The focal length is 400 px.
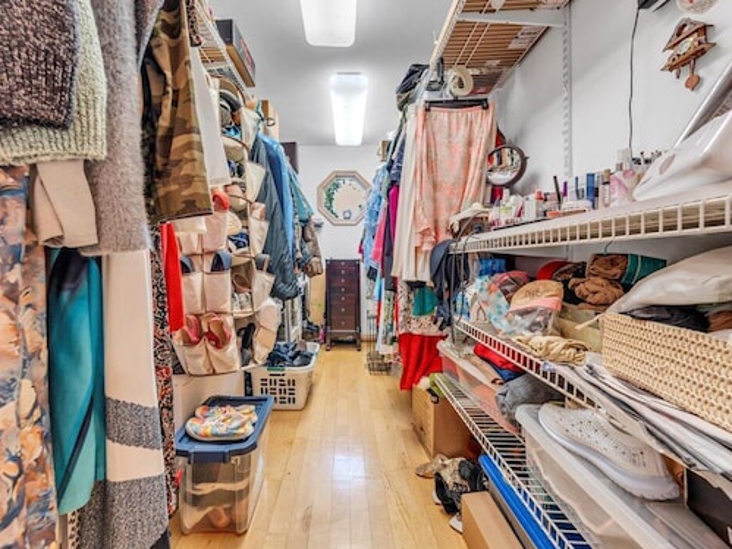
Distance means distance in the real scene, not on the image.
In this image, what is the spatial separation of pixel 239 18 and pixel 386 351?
2.14 metres

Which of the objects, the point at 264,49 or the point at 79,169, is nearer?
the point at 79,169

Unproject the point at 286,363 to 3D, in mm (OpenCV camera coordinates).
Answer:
(-565, 619, 2788)

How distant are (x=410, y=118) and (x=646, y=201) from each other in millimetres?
1436

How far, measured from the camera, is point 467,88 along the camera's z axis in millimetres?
1846

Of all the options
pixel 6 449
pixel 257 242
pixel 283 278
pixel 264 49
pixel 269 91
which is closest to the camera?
pixel 6 449

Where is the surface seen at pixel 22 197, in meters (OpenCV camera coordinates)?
(-0.34, -0.08, 0.37)

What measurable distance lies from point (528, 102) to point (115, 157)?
71.1 inches

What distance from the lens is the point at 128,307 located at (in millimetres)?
466

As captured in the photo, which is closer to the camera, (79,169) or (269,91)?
(79,169)

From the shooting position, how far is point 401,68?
9.78 ft

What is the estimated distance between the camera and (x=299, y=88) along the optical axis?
3.31m

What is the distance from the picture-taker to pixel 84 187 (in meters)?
0.40

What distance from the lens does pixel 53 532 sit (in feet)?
1.32

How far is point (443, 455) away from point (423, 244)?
3.28 ft

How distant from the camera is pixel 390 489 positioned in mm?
1750

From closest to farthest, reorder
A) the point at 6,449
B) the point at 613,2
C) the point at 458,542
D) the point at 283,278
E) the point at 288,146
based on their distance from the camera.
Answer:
the point at 6,449 < the point at 613,2 < the point at 458,542 < the point at 283,278 < the point at 288,146

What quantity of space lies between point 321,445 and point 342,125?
9.59 ft

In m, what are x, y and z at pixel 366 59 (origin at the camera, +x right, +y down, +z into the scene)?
(-0.01, -1.52, 2.82)

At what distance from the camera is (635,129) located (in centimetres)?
112

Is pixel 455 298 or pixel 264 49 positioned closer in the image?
pixel 455 298

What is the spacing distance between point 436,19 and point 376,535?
103 inches

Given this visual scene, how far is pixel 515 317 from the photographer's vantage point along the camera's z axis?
3.61 ft
